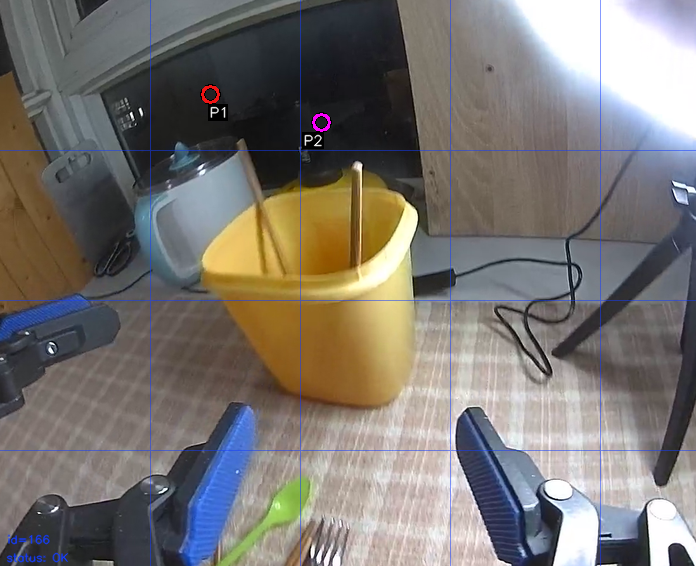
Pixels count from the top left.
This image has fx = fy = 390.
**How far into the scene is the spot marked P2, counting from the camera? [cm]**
56.3 cm

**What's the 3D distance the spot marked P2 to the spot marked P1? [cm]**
20.1 cm

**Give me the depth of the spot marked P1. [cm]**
57.1 cm

